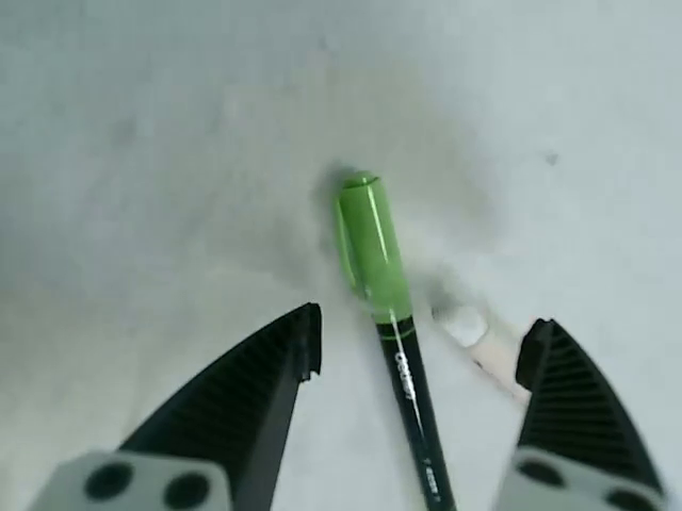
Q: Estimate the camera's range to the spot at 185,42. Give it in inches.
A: 4.8 inches
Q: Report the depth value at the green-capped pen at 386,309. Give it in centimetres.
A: 14.0 centimetres
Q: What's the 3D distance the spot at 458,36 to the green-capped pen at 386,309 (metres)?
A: 0.079 metres
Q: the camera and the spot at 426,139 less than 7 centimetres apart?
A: no
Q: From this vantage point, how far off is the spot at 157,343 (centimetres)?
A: 13.9 centimetres
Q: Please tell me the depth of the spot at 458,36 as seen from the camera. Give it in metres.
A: 0.134 metres
